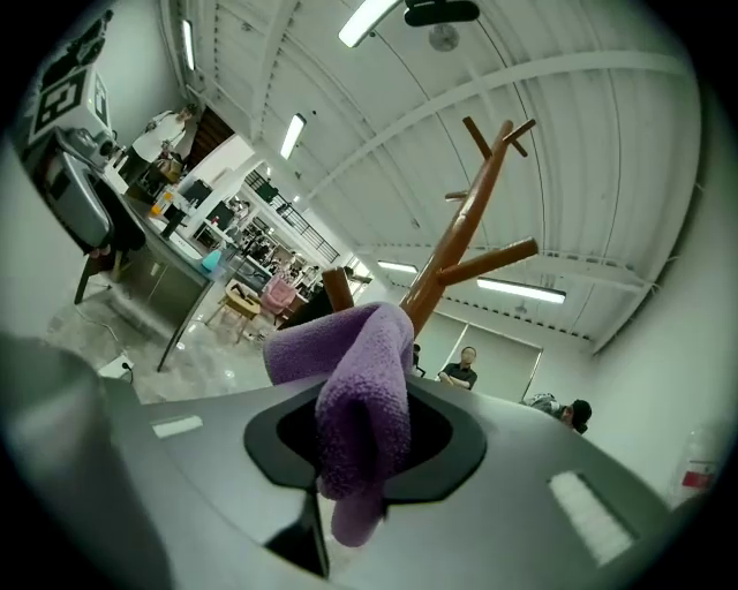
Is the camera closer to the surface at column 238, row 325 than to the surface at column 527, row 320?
Yes.
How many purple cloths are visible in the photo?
One purple cloth.
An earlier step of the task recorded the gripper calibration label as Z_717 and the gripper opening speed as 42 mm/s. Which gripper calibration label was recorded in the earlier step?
The recorded gripper calibration label was Z_717.
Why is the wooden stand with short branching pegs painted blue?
The wooden stand is not blue; it is brown.
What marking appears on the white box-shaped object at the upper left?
It bears a black-and-white square marker pattern.
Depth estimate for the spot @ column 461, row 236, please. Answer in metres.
Depth: 0.19 meters.
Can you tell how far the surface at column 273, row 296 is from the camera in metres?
About 3.28 meters from the camera.
